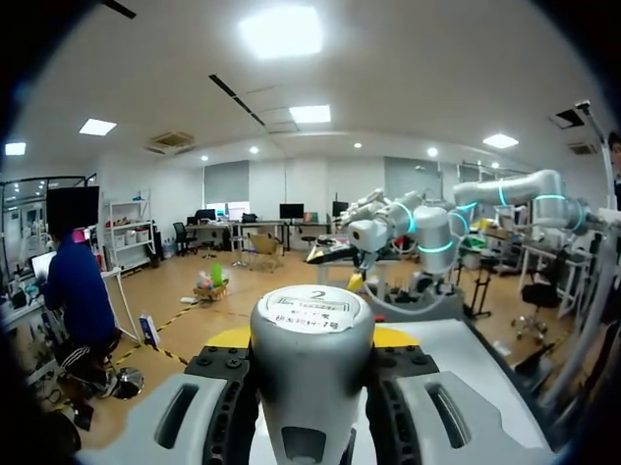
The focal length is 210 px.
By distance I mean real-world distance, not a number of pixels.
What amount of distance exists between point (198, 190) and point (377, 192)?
515.5 centimetres

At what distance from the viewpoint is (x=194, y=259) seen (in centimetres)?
425.0

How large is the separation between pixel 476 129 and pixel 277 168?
4649mm

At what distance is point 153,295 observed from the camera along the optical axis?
7.449 feet

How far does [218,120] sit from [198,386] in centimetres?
362.8

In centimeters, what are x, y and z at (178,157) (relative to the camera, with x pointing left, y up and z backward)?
(316.8, 182.3, -402.2)

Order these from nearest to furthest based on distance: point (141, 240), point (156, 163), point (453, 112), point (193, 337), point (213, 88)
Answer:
point (193, 337) → point (213, 88) → point (453, 112) → point (141, 240) → point (156, 163)

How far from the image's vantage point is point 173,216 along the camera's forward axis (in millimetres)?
4534

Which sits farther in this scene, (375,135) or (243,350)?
(375,135)

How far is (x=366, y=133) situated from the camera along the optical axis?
3527 mm

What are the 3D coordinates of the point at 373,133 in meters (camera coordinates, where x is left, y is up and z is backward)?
(-1.188, 1.886, -3.507)

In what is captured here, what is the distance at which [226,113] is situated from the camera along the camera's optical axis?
259.7 centimetres

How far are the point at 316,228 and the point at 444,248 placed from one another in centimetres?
463.9

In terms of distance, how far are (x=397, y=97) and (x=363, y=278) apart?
2.769 m

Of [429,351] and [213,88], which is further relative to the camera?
[213,88]

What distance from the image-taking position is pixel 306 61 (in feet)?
5.131

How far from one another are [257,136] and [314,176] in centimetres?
185.9

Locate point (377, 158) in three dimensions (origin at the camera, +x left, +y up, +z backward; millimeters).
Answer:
(-1698, 1900, -4868)

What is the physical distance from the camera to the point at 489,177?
3.416m

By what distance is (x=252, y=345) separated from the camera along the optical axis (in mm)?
81

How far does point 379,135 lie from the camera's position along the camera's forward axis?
139.45 inches

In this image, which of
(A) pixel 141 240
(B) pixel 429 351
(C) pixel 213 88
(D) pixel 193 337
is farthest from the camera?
(A) pixel 141 240

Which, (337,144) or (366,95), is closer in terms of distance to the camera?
(366,95)
